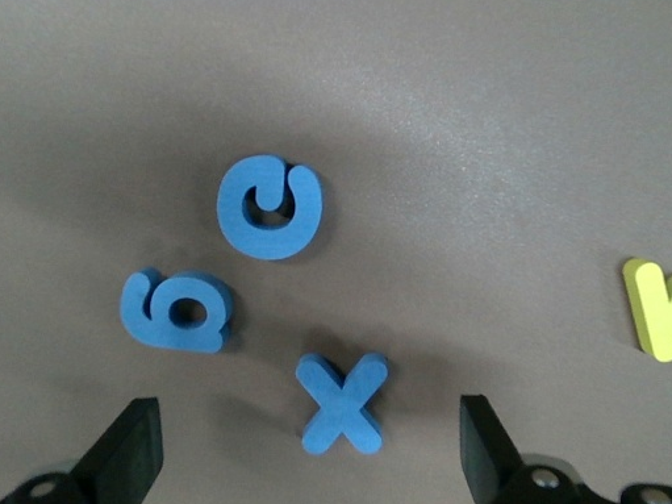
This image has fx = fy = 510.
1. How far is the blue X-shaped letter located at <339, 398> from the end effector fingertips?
About 10 mm.
